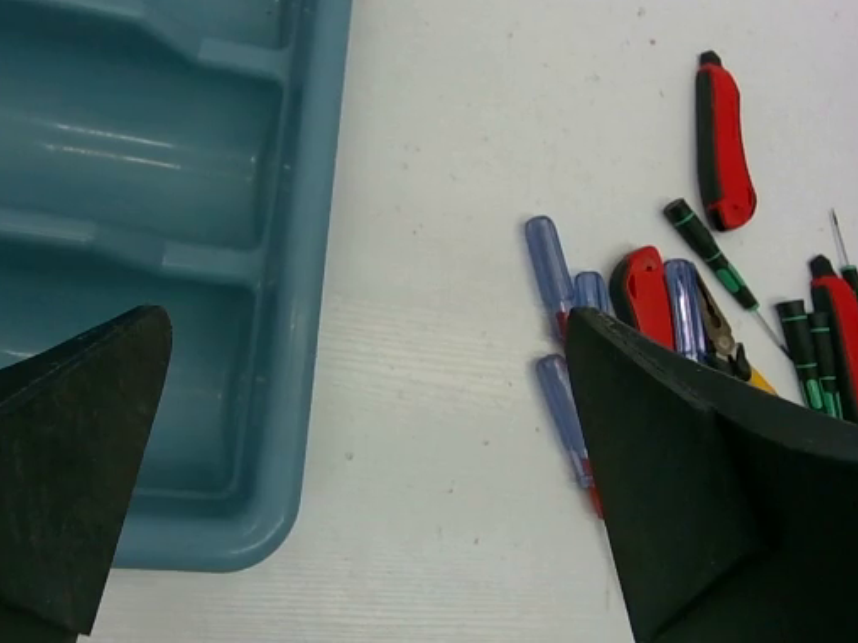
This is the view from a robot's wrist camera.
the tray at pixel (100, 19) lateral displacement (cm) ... 13.9 to the left
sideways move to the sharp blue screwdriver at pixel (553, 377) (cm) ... 10.6 to the right
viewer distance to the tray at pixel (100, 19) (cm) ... 32.7
